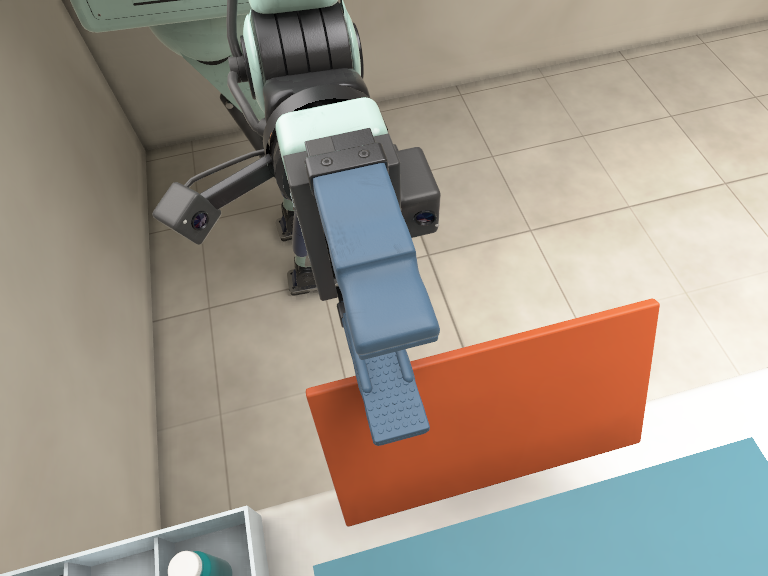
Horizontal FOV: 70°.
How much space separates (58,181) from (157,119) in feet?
2.227

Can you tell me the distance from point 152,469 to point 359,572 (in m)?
1.057

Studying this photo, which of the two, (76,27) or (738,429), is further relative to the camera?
(76,27)

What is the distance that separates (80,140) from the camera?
124.2cm

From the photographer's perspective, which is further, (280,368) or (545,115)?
(545,115)

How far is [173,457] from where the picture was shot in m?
1.239

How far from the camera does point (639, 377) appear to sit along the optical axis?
378 mm

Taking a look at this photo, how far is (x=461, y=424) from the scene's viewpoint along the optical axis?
14.33 inches

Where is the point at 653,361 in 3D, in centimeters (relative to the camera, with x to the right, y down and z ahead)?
(64.6, 17.6, 131.1)

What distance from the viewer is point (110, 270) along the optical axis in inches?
48.46

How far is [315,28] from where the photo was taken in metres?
0.318

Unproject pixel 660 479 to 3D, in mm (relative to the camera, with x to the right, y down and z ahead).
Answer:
(155, 107, 307)

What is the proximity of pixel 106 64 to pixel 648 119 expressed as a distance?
1622 mm

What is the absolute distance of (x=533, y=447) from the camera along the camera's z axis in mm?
391

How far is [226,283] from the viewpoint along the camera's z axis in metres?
1.481

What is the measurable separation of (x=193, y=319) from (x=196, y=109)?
68.9 cm

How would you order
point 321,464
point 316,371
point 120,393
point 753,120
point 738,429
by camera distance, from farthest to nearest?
point 753,120 > point 316,371 > point 321,464 > point 120,393 > point 738,429

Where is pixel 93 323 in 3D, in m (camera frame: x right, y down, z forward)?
(-0.572, 0.070, 1.079)

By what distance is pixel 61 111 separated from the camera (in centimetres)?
117.6

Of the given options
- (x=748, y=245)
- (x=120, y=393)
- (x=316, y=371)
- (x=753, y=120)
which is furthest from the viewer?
(x=753, y=120)

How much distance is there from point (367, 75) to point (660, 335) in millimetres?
1151

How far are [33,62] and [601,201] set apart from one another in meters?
1.426

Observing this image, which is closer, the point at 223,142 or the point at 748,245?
the point at 748,245
